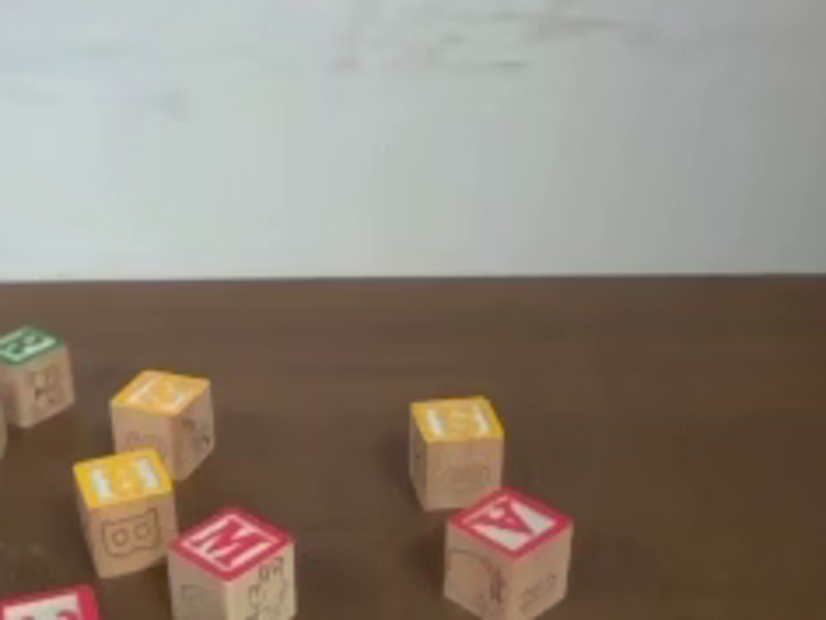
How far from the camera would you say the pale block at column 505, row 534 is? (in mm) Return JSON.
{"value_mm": 365}
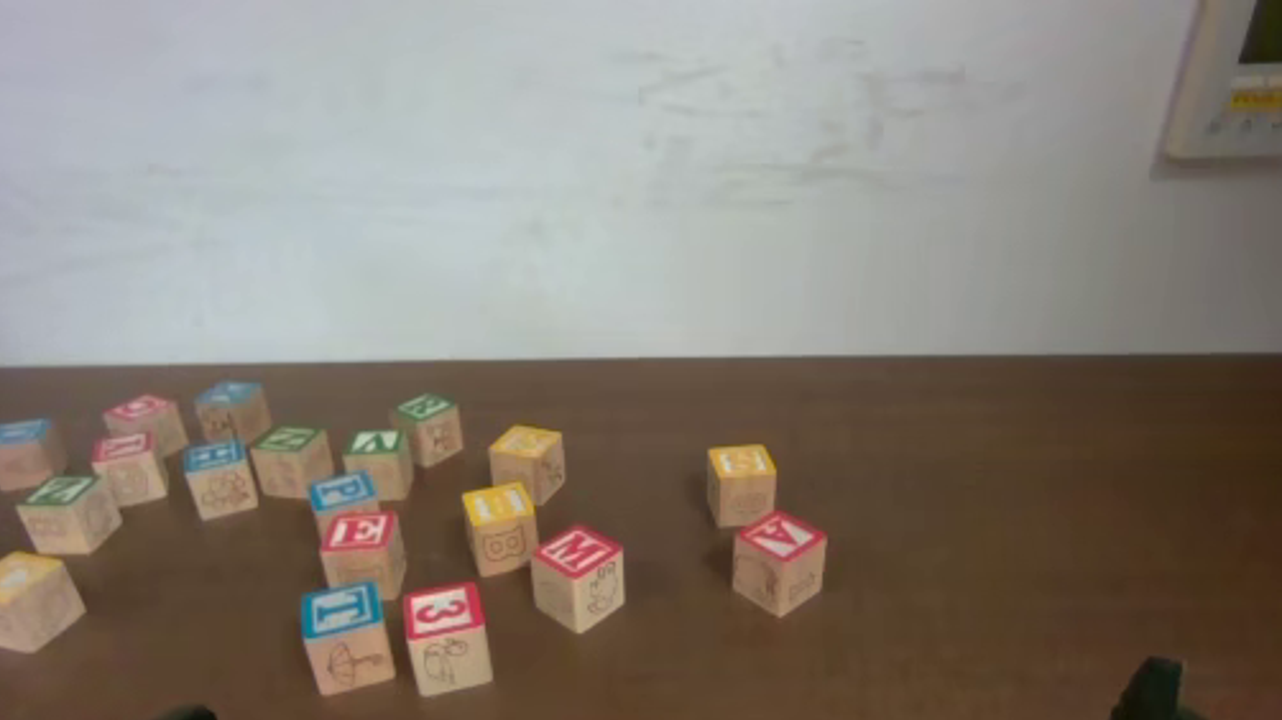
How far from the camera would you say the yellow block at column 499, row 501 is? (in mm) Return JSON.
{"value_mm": 402}
